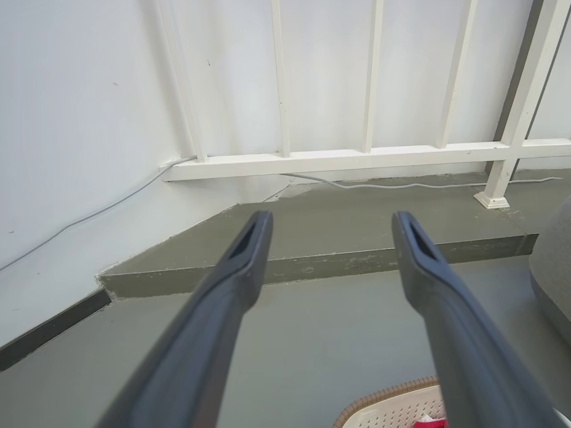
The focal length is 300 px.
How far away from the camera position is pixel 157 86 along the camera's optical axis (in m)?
0.620

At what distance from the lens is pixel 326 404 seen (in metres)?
0.504

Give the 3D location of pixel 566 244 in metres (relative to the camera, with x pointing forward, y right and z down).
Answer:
(0.458, 0.486, 0.054)

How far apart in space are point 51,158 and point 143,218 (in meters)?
0.214

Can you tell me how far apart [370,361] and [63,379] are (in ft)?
1.864

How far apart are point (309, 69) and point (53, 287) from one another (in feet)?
2.511

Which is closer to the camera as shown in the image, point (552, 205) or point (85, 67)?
point (85, 67)

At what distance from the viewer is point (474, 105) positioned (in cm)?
86.1

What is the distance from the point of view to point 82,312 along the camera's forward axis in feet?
2.257

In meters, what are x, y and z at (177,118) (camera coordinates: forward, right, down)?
(0.667, -0.231, -0.207)

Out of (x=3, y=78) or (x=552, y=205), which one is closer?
(x=3, y=78)

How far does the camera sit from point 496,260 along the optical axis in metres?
0.716

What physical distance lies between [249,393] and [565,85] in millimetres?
1161

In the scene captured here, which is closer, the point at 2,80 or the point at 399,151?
the point at 2,80

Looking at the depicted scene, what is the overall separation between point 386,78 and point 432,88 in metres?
0.149

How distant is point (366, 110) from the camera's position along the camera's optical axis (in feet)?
2.142

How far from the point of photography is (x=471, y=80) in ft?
2.649

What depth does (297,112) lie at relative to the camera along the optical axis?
34.18 inches

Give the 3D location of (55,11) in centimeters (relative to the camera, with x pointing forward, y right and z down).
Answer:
(46.8, -35.2, -31.0)

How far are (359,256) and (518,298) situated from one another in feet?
1.220

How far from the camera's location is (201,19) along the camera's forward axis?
0.625m
